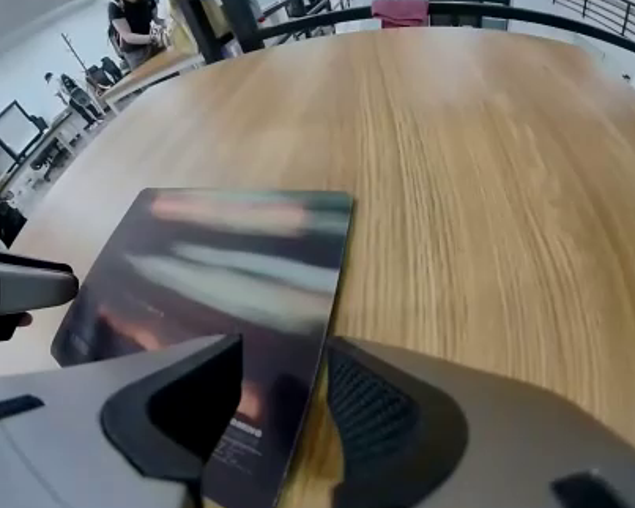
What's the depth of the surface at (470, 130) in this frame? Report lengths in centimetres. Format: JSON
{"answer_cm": 18.0}
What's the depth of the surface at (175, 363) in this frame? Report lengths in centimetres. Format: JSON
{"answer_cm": 7.0}
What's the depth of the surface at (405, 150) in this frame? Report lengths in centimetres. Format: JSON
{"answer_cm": 18.1}
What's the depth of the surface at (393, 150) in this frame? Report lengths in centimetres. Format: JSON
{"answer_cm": 18.3}
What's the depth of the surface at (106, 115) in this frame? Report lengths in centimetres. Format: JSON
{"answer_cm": 314.2}
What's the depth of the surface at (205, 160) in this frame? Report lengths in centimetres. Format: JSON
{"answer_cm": 22.6}
